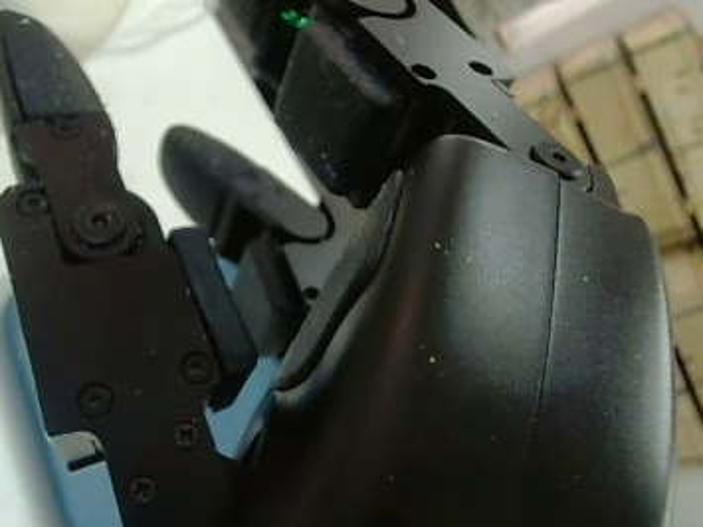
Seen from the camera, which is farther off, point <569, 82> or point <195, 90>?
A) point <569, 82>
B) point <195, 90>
A
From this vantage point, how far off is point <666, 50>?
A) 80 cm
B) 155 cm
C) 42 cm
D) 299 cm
D
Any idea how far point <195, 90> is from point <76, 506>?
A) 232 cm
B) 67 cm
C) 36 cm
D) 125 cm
C
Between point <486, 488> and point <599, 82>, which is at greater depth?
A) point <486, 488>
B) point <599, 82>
B
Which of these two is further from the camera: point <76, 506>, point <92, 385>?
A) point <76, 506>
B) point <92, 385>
A
